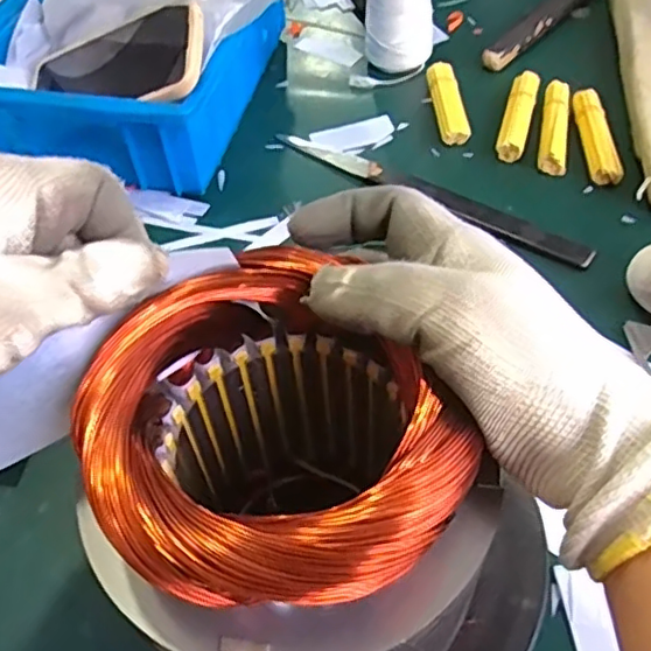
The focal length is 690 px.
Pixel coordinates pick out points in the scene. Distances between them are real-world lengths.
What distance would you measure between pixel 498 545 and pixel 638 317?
7.45 inches

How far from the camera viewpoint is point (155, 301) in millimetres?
246

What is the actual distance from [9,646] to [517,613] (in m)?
0.25

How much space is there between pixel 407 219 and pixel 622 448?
106 millimetres

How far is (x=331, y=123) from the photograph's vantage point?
60.1cm

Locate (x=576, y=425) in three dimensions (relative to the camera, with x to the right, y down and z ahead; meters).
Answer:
(0.072, 0.028, 0.198)

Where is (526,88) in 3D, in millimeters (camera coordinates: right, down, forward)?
(169, -199, 582)

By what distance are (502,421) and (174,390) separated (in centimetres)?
12.6

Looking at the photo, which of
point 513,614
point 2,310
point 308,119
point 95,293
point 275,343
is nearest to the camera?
point 2,310

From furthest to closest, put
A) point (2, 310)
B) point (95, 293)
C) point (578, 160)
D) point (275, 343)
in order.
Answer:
point (578, 160)
point (275, 343)
point (95, 293)
point (2, 310)

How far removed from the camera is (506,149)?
54.3 centimetres

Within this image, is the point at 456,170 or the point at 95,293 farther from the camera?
the point at 456,170

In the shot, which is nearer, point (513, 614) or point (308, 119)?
point (513, 614)

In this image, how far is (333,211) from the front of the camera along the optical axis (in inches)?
10.44

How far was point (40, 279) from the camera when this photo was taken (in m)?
0.22

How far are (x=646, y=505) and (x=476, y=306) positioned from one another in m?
0.07

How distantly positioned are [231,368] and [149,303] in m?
0.05

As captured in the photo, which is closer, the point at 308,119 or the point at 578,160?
the point at 578,160

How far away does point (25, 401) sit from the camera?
24.3 centimetres

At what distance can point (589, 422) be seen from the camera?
197 mm

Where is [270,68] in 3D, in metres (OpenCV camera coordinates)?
(-0.053, -0.245, 0.660)

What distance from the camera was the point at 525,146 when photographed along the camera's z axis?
0.55 m

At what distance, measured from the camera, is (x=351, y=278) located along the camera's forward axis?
0.23 metres
